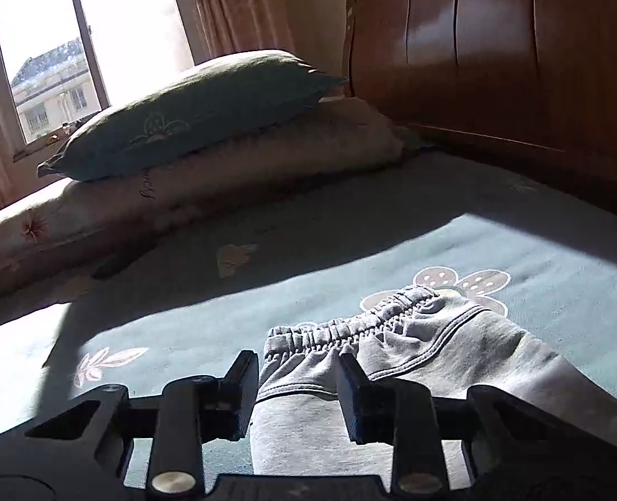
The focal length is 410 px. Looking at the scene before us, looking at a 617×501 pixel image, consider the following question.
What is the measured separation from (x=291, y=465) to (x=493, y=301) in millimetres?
256

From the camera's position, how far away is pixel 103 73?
2.318m

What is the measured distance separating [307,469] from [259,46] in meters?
2.491

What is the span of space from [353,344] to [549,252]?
277 mm

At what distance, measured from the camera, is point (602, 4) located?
39.2cm

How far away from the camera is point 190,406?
0.261 ft

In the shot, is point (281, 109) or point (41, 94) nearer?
point (281, 109)

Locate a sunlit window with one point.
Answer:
(88, 37)

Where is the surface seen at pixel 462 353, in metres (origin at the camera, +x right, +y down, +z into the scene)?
(0.106, 0.070, 0.266)

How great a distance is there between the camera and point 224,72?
892 millimetres

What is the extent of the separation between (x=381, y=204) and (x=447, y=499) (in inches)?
27.28

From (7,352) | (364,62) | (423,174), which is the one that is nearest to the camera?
(7,352)

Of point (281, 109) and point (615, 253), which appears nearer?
point (615, 253)

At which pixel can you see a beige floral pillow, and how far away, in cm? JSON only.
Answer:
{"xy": [228, 166], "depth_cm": 91.5}

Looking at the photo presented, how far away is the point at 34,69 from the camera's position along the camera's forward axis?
2.170 meters

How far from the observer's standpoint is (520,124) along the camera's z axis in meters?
0.667

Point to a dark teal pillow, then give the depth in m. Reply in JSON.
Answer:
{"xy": [189, 115], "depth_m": 0.869}

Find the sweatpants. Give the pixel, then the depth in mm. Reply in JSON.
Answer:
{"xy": [425, 357], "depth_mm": 283}

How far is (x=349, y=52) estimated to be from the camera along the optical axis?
5.204ft

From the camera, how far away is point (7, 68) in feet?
6.917

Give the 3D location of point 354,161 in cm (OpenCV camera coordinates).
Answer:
(10.6, -20.6, 94.2)
